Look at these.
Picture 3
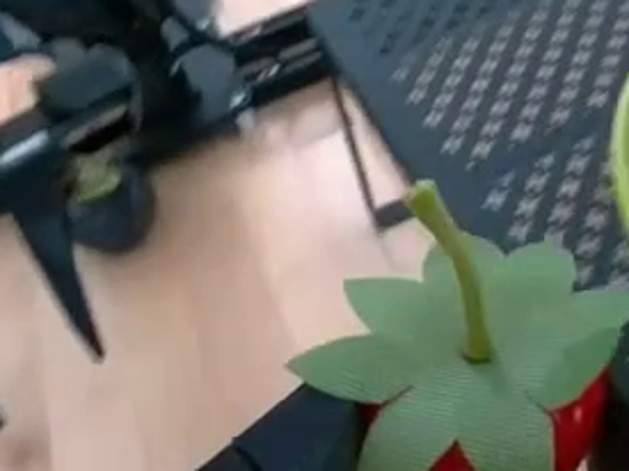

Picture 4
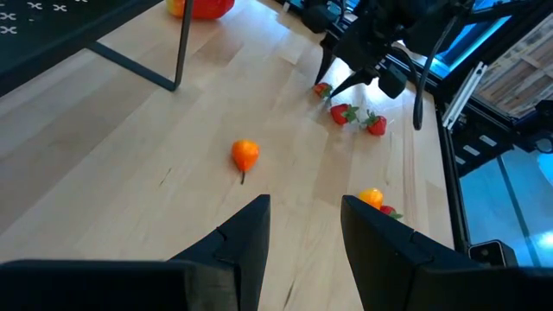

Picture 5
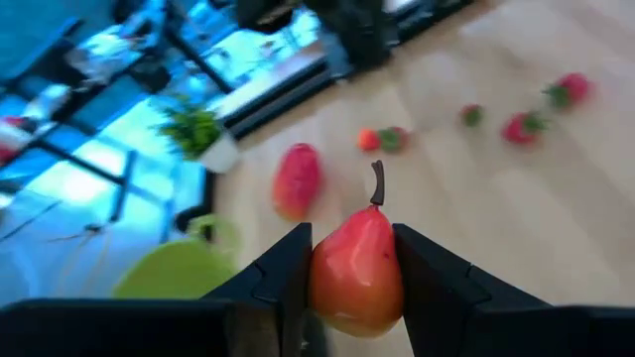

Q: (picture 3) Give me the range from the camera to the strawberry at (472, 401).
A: 8.7 centimeters
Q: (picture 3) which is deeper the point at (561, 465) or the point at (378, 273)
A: the point at (378, 273)
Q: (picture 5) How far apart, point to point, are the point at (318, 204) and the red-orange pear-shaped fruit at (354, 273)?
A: 39.6 centimeters
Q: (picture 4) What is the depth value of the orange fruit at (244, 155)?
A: 31.9 centimeters
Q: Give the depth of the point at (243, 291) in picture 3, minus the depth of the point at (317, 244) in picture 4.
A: 13.2 centimeters
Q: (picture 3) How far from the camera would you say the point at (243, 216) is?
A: 48.9 centimeters
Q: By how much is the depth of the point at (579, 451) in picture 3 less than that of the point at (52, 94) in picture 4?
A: 20.5 centimeters
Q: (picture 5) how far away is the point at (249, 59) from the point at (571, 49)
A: 261.5 centimeters
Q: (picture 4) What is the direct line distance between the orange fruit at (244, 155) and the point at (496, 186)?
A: 262.6 centimeters
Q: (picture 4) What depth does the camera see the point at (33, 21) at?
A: 14.8 centimeters
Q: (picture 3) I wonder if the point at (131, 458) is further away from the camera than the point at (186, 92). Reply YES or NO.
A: NO
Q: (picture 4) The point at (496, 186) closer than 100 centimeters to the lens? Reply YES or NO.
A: NO
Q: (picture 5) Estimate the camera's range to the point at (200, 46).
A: 241.7 centimeters
